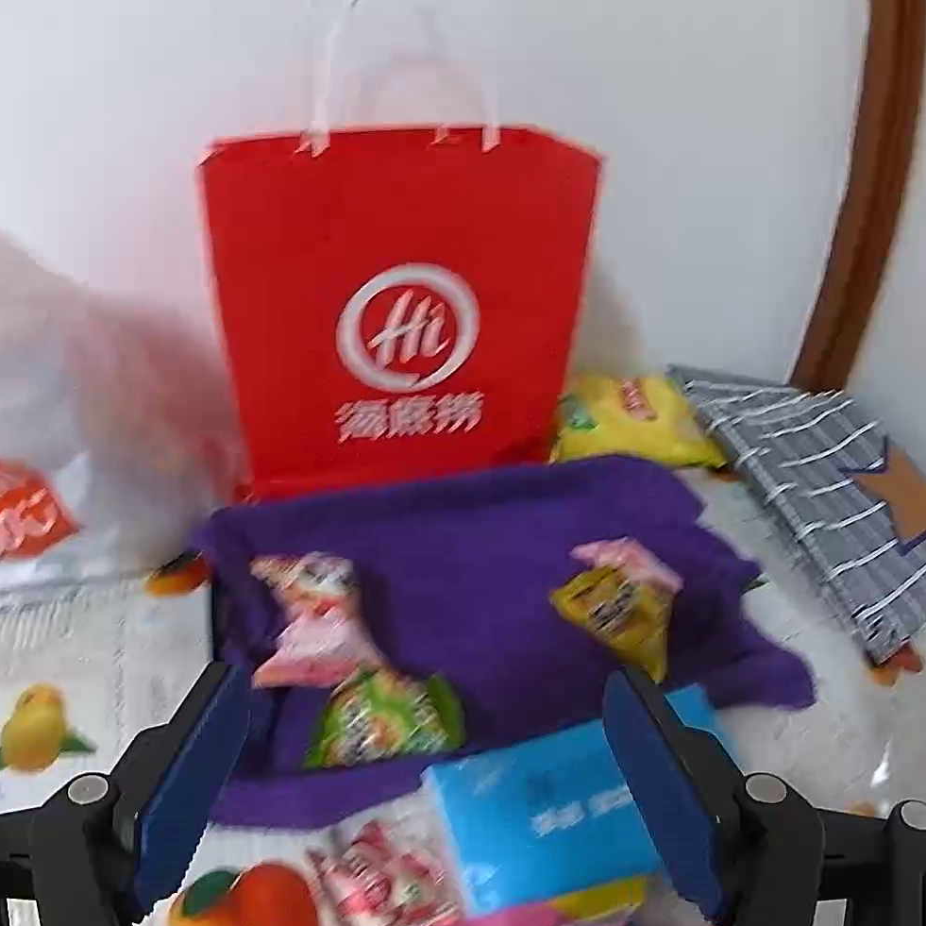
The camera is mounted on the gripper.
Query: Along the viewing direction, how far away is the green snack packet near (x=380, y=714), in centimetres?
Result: ~28.0 centimetres.
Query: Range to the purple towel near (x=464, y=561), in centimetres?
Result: ~41.2 centimetres.
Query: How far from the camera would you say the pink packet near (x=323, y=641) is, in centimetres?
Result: ~31.7 centimetres.
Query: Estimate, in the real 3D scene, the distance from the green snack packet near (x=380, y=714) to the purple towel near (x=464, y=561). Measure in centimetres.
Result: ~15.7 centimetres.
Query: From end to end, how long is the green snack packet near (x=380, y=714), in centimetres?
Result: ~7.5 centimetres.
